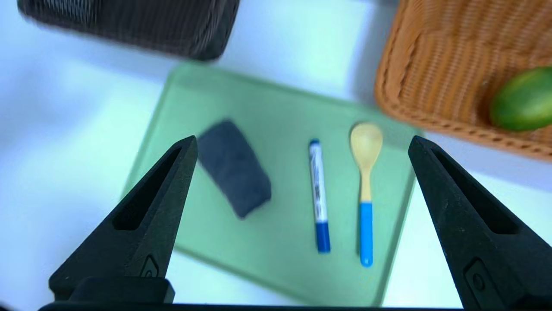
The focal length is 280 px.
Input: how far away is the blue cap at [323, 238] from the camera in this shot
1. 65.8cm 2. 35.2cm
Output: 2
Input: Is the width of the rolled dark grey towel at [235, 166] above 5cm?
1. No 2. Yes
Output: 2
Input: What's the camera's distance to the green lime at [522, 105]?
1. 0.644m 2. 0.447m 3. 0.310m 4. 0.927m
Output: 3
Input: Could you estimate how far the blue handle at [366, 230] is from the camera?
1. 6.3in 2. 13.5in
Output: 2
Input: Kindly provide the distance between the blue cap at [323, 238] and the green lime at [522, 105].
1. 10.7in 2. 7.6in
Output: 1
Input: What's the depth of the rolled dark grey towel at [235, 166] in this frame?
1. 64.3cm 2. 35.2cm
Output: 2
